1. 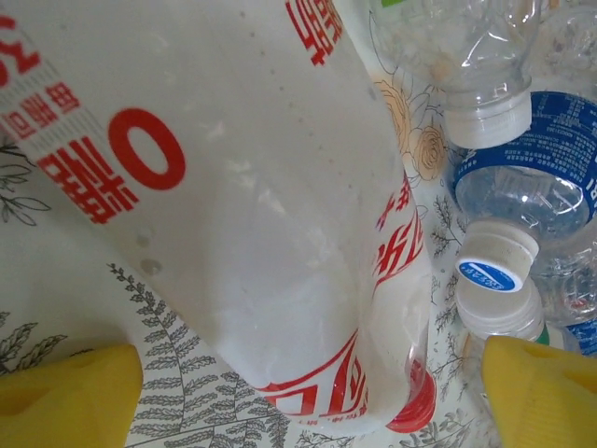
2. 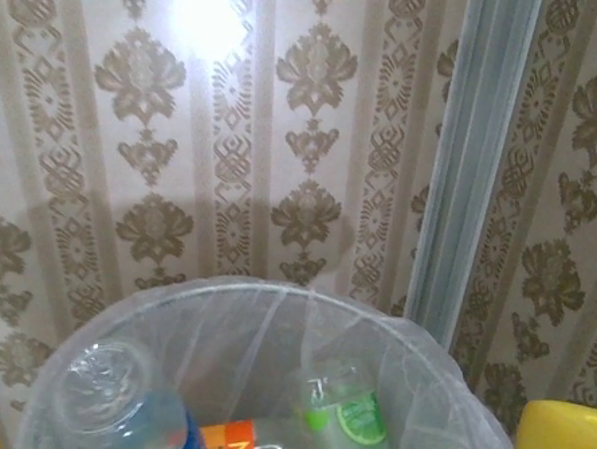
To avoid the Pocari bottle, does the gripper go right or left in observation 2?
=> right
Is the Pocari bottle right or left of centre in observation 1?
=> right
